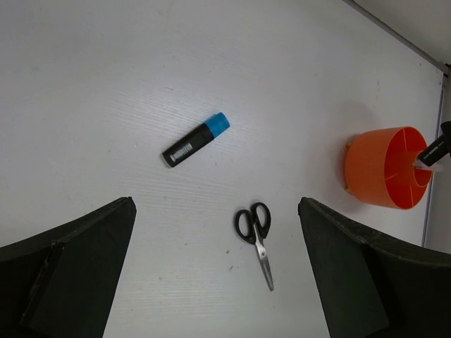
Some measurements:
Is the orange tub at (x=382, y=177) closer to the image's left edge than to its right edge? -> no
If the hand sits mid-frame, which side of it, right or left, has more room to spare because of the orange tub at (x=382, y=177)? -> left
